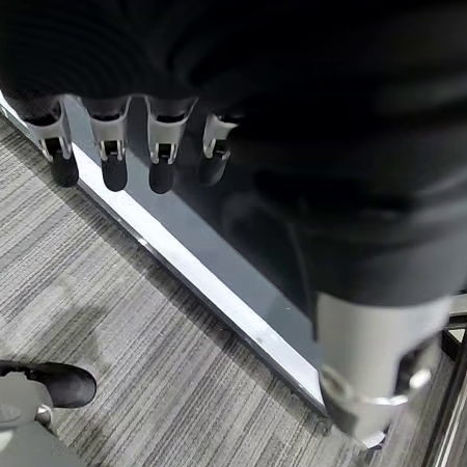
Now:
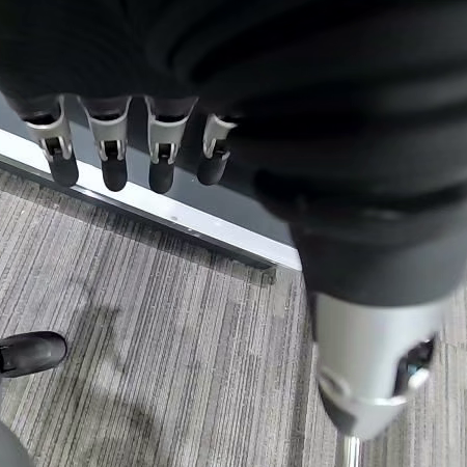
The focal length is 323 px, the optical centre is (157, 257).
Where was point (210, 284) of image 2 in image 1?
[261, 409]
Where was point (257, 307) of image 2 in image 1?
[301, 456]
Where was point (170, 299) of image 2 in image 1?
[216, 408]
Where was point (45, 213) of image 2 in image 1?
[135, 275]
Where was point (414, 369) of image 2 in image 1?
on the gripper
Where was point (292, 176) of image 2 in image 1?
on the gripper
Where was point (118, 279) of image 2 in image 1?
[175, 366]
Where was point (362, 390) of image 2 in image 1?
on the gripper
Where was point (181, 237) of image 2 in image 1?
[250, 348]
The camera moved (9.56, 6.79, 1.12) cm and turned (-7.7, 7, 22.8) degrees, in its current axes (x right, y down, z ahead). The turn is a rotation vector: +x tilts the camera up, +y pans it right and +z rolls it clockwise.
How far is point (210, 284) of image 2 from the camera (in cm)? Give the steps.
Match in image 1: (261, 409)
Lens distortion: small
With the camera's turn undone = (261, 409) rotated by (7.7, -7, -22.8) degrees = (254, 316)
Disparity in x = 254 - 210 = 44 px
Pixels from centre = 254 - 157 = 97 px
Depth = (focal length * move right - pixels from centre * move ahead) / disparity = (323 * 9.56 - 97 * 1.12) / 44 = (3087.88 - 108.64) / 44 = 2979.24 / 44 = 67.7 cm
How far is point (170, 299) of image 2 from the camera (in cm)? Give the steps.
Match in image 1: (216, 408)
Lens distortion: small
With the camera's turn undone = (216, 408) rotated by (7.7, -7, -22.8) degrees = (217, 332)
Disparity in x = 217 - 170 = 47 px
Pixels from centre = 217 - 157 = 60 px
Depth = (focal length * move right - pixels from centre * move ahead) / disparity = (323 * 9.56 - 60 * 1.12) / 47 = (3087.88 - 67.2) / 47 = 3020.68 / 47 = 64.3 cm
